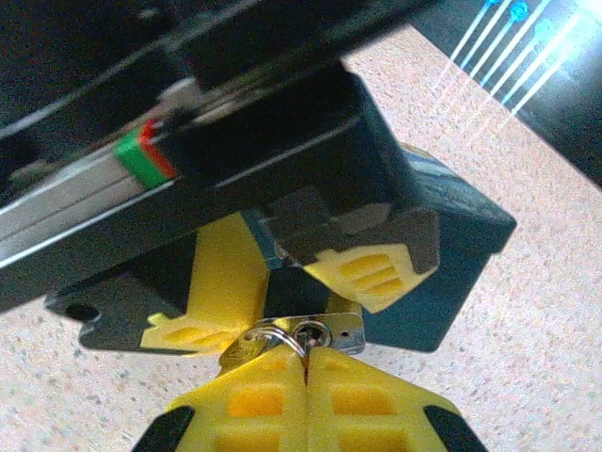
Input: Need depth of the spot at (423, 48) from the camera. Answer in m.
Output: 0.494m.
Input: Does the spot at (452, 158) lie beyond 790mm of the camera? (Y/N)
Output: N.
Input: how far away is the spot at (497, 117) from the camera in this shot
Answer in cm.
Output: 44.3cm.
